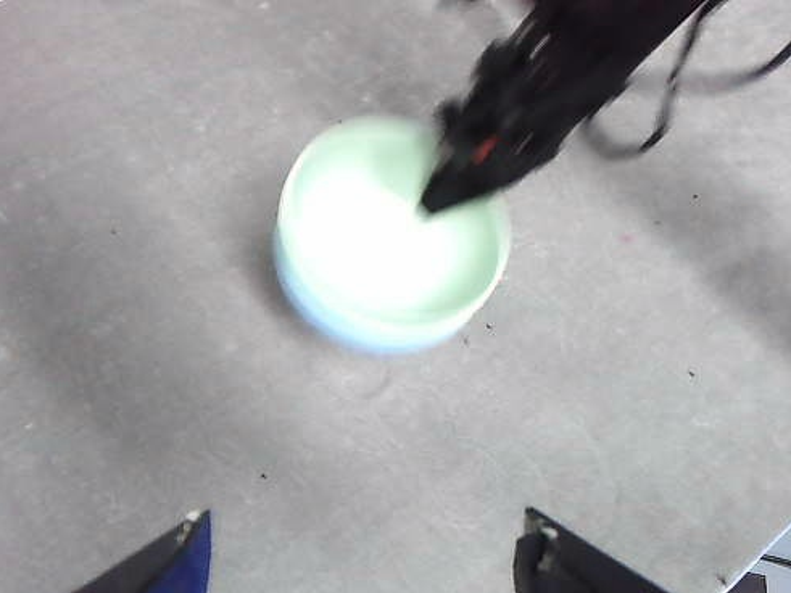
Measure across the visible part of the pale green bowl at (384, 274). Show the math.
Actual size: about 15.1 cm
Opposite edges: (300, 158), (466, 320)
Size in the image = sqrt((466 - 300)^2 + (320 - 158)^2) = 232 px
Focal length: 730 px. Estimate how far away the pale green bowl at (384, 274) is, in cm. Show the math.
Depth = focal length * actual size / size in the image = 730 * 15.1 / 232 = 47.5 cm
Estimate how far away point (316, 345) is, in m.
0.561
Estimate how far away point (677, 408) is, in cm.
57.1
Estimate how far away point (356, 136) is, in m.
0.480
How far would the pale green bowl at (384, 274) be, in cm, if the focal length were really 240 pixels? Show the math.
Depth = focal length * actual size / size in the image = 240 * 15.1 / 232 = 15.6 cm
